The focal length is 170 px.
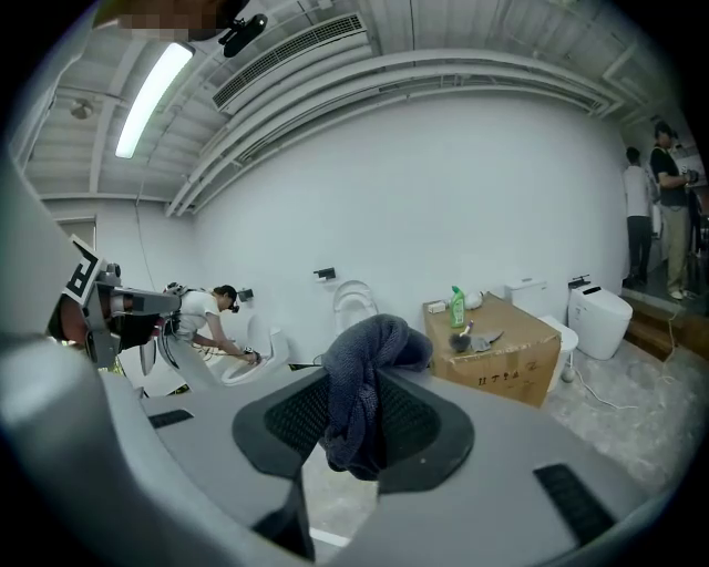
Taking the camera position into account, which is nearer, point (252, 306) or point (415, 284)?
point (415, 284)

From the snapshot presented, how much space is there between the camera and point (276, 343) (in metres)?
1.510

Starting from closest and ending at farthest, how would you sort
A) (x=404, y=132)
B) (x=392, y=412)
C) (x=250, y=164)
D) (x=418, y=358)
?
(x=392, y=412)
(x=418, y=358)
(x=404, y=132)
(x=250, y=164)

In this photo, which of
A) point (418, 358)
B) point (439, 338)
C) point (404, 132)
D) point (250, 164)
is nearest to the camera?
point (418, 358)

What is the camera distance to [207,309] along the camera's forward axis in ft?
3.194

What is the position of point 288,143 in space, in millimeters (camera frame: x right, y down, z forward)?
(-682, -1427, 1326)

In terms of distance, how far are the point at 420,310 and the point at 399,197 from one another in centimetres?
95.9

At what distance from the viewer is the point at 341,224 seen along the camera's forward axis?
4.619 feet

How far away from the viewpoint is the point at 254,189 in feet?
5.193

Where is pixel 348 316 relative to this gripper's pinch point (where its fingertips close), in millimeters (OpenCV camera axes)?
(-54, 196, 1190)

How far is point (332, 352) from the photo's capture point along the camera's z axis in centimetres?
10.0

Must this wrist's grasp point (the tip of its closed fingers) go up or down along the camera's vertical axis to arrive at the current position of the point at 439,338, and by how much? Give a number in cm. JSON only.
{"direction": "down", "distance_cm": 21.6}

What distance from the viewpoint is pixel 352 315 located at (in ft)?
4.231

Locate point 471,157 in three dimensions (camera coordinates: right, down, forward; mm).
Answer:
(961, -1058, 1030)

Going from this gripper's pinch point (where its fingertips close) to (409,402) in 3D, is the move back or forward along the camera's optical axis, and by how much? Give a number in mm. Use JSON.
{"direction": "back", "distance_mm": 35}

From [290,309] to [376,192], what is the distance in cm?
141.3

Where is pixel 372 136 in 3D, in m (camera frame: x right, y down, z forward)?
(0.148, -1.317, 1.201)

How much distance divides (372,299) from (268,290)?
4.034 ft

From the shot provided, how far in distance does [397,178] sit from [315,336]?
5.487 ft

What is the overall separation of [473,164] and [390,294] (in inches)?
52.23

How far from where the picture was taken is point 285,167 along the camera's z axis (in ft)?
4.754

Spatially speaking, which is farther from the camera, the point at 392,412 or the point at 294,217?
the point at 294,217

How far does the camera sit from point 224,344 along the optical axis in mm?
1046

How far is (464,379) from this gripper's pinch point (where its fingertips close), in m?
0.729

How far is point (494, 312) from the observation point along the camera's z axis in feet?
2.766

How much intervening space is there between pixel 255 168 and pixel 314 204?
3.240 feet
